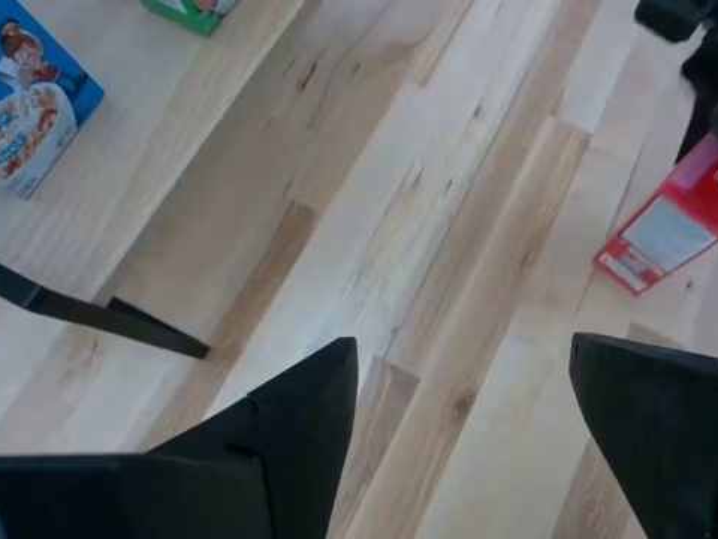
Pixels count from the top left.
Should the TCP slide left or right to align with the shelf board at column 169, row 74? Tell me briefly.
Looks like left.
Gripper-to-blue box at column 17, row 92 alignment offset, please. In millimetres, please. Reply in plain English.
187 mm to the left and 59 mm up, then it's aligned.
Distance of the red box at column 708, row 193 from the gripper fingertips? In millimetres, please. Tell me briefly.
Distance is 224 mm.
The shelf board at column 169, row 74: how far above or below the gripper axis, as the wrist camera sees it? In millimetres, please. Tell me briefly.
Jog 69 mm up.
